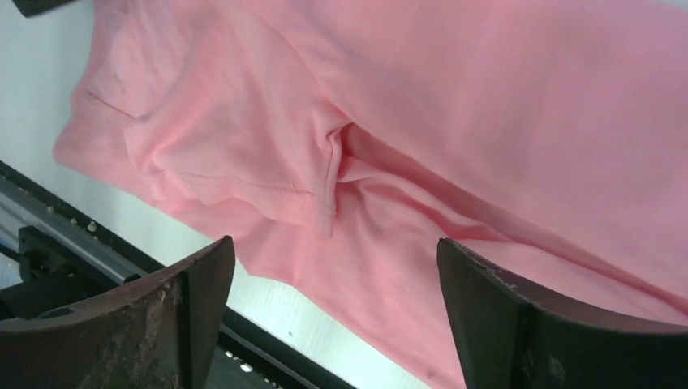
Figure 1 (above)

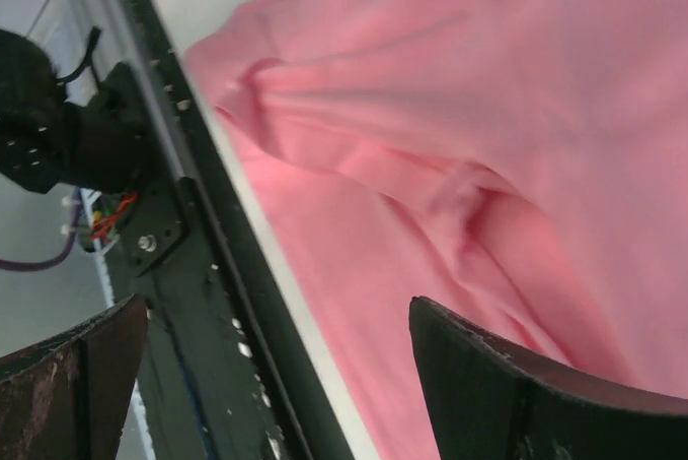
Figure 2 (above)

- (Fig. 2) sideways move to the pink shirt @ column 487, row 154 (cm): 10 right
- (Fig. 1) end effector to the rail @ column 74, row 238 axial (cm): 11
